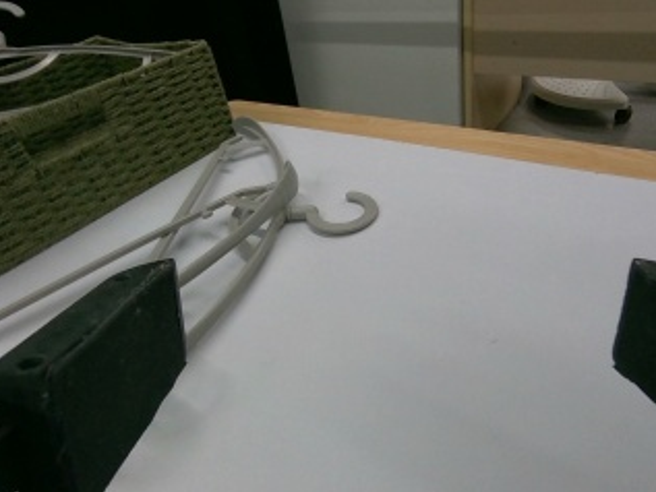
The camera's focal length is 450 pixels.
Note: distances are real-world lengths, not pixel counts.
Q: If I drew a straight line from pixel x=445, y=280 to pixel x=222, y=23, how long would it be? Tell me briefly.
A: Just about 154 centimetres.
Q: What is the distance between the camera and pixel x=452, y=98? Tell me briefly.
A: Close to 152 centimetres.
Q: Relative to the camera, is pixel x=222, y=23 nearer than pixel x=330, y=443? True or false?
A: False
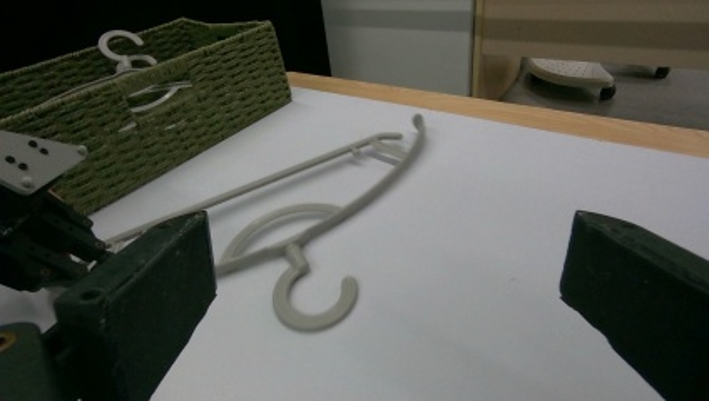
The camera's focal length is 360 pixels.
Q: If I drew a straight line from pixel x=203, y=378 to pixel x=398, y=119, how long would it be? Tell me briefly.
A: Just about 37 centimetres.
Q: What is the distance between the camera and pixel x=343, y=87? Tell me briefly.
A: Close to 61 centimetres.
Q: Relative to the camera, is pixel x=689, y=335 nearer than pixel x=203, y=378? True or false?
A: True
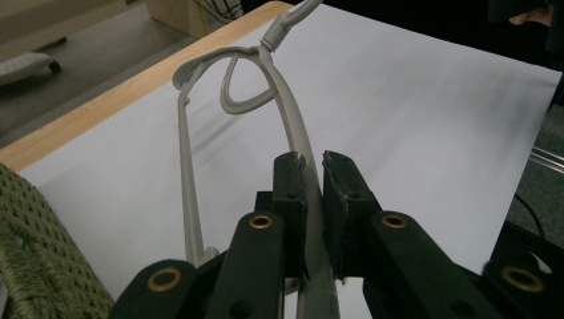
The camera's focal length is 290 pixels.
Q: If I drew a straight line from pixel x=415, y=204 to pixel x=157, y=19, how long would it be? Tell me briefly.
A: Just about 216 centimetres.
Q: What is the distance between the camera and pixel x=415, y=204? Tell me briefly.
A: Close to 32 centimetres.
Q: Relative to the camera, is pixel x=393, y=138 nearer than pixel x=157, y=19? True or false?
A: True
